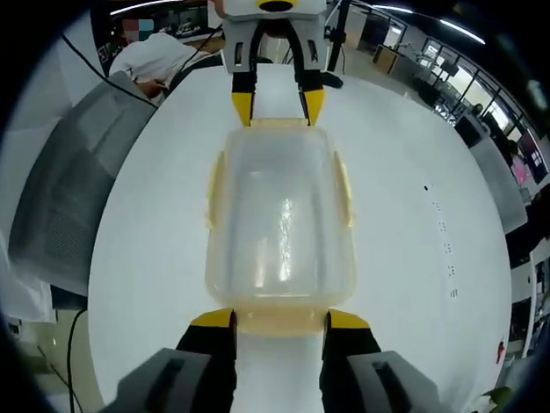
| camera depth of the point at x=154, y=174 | 9.8 inches |
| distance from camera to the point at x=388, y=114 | 15.4 inches |
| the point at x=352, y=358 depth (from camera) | 1.9 inches |
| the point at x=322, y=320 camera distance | 3.8 inches |
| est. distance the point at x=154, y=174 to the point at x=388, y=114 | 21.9 inches |
